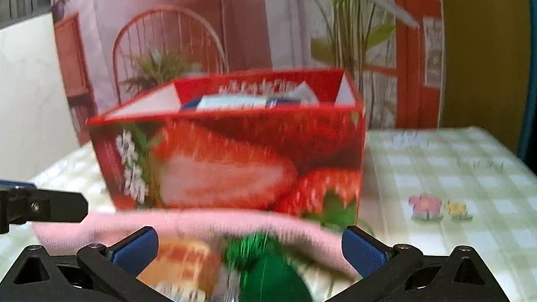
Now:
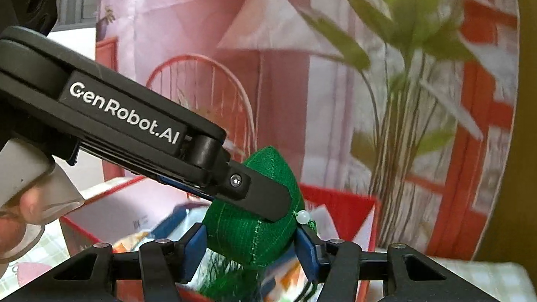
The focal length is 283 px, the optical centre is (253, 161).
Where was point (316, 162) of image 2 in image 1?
hidden
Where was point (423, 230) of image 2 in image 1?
[388, 109]
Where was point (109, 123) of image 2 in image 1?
moved
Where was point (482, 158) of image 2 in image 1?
[423, 43]
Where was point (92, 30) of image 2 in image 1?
[47, 15]
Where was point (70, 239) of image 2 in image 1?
[103, 141]
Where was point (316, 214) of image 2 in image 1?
[299, 92]
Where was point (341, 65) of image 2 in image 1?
out of view
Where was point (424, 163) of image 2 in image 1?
[375, 54]
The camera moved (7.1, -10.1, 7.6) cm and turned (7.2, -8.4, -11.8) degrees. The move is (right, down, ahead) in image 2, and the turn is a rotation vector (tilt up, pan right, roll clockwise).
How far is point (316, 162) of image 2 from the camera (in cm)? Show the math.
Same point in image 1: hidden, so can't triangulate
Depth ≈ 55.1 cm
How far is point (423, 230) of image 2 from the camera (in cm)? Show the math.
Same point in image 1: (388, 109)
Lens distortion: too large to triangulate
Depth ≈ 44.3 cm
